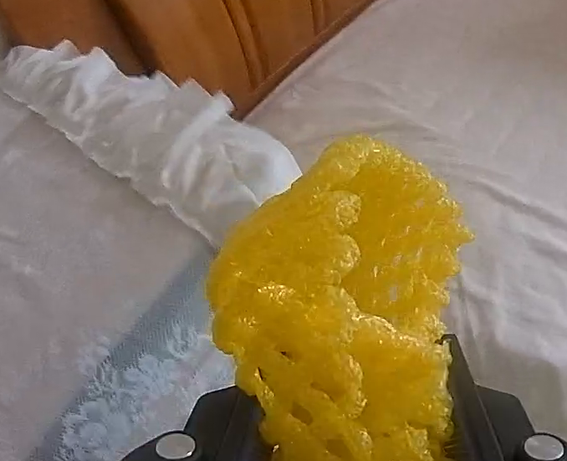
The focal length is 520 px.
Measured in 3D, the distance from pixel (151,65) to pixel (380,391) is 73.4 centimeters.
The range from the camera to pixel (117,208) is 37.0 centimeters.
Of pixel (181,29) and pixel (115,135), the more distant from the viewpoint is pixel (181,29).
From the lens, pixel (380,391) is about 8.9 centimeters away.
Along the optical axis, pixel (219,59) is offset behind pixel (549,218) by 17.7 centimeters.
The actual distance between pixel (219,59) and pixel (549,218) is close to 55.8 centimeters.
